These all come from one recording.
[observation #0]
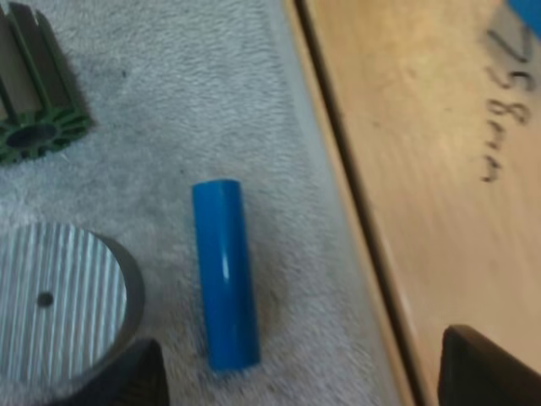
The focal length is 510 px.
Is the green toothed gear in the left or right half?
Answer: left
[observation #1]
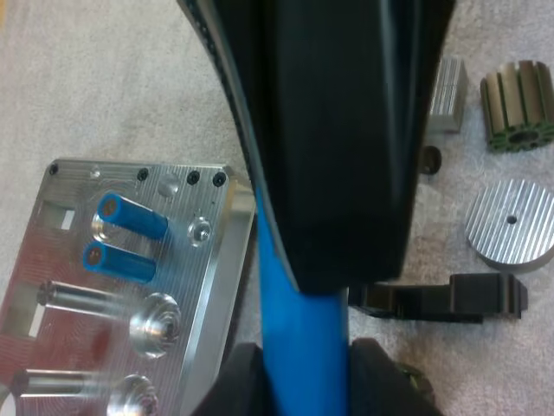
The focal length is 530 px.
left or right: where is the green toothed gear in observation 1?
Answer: right
